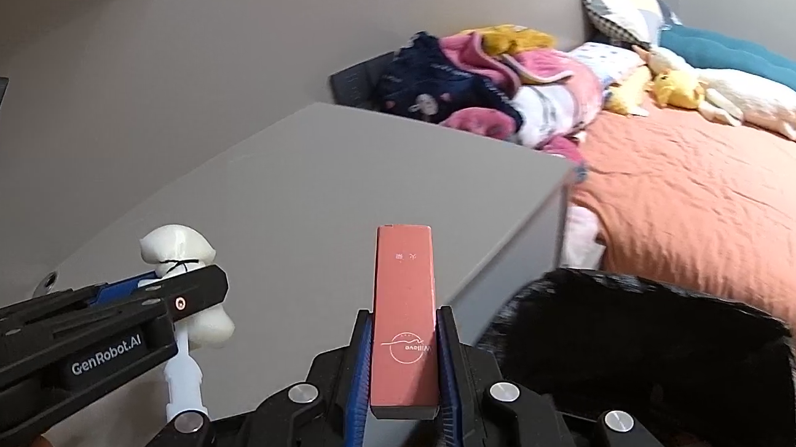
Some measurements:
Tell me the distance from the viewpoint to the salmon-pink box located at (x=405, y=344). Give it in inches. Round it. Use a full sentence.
Looking through the camera, the salmon-pink box located at (x=405, y=344) is about 4in away.
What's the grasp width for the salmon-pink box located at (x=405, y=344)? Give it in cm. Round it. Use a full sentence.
The real-world width of the salmon-pink box located at (x=405, y=344) is close to 2cm.
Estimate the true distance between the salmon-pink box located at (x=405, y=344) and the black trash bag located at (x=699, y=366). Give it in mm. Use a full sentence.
The Euclidean distance from the salmon-pink box located at (x=405, y=344) to the black trash bag located at (x=699, y=366) measures 429mm.
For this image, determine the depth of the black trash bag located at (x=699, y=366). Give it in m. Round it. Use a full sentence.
The black trash bag located at (x=699, y=366) appears at a camera distance of 0.32m.
